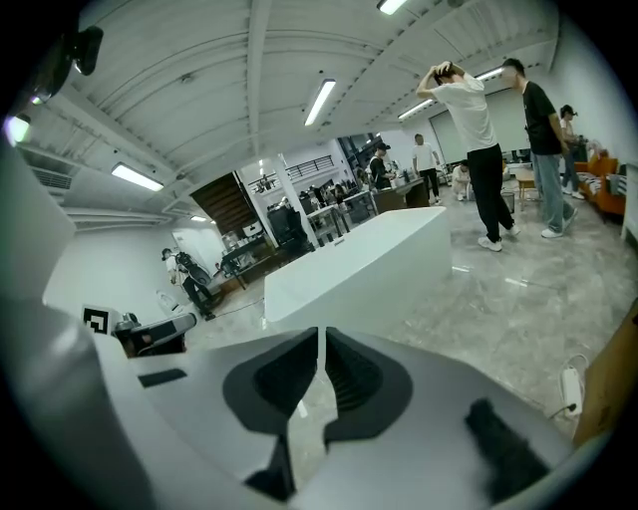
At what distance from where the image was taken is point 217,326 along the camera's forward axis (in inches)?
80.63

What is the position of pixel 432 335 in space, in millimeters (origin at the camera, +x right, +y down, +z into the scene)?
(689, 498, 748)

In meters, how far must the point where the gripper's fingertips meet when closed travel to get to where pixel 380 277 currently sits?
0.739

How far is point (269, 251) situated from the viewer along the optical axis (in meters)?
3.696

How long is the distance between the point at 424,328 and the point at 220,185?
4.984 meters

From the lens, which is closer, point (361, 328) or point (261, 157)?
point (361, 328)

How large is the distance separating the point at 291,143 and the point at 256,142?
3.809 feet

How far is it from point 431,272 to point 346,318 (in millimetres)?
740

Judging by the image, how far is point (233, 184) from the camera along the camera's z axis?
3.715 meters

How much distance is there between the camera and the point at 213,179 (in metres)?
2.935

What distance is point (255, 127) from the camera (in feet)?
6.945

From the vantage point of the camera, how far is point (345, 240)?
134.5 cm

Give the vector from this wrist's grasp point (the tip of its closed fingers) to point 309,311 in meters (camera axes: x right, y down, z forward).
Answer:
(-0.047, 0.198, 0.544)

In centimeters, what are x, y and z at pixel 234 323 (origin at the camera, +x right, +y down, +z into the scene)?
(-129.4, 101.2, 195.2)

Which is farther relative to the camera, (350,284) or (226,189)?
(226,189)

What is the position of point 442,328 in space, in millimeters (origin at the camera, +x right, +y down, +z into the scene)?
(765, 462, 748)

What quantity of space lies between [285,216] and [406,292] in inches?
140.82

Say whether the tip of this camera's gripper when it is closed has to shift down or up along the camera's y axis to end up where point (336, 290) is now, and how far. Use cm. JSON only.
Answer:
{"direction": "down", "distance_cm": 10.8}

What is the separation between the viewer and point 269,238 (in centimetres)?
393.3

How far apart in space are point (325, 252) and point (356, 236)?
324mm

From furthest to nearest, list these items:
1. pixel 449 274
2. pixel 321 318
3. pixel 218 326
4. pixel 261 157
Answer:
pixel 261 157 > pixel 218 326 > pixel 449 274 > pixel 321 318

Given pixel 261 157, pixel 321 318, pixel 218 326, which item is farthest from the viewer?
pixel 261 157

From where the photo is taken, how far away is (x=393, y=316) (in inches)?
34.62

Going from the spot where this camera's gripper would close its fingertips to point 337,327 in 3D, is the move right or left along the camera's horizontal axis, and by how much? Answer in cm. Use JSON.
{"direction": "right", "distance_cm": 8.8}

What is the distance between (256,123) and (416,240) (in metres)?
3.005

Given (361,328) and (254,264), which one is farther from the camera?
(254,264)

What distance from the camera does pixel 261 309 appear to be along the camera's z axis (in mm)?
2037
